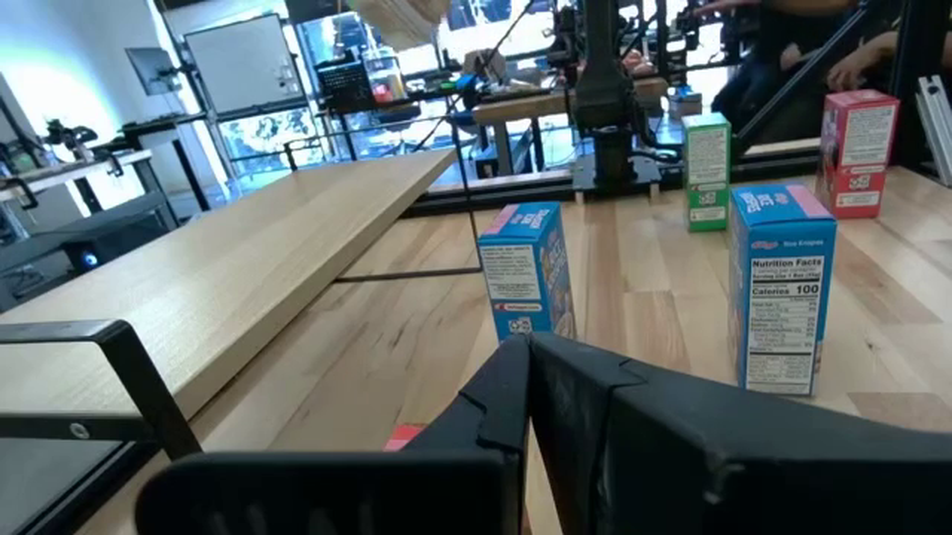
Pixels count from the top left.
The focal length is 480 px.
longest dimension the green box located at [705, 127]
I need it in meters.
0.128 m

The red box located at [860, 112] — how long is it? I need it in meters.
0.130 m

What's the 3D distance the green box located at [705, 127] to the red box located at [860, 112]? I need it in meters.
0.142 m

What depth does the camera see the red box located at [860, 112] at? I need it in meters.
0.468 m

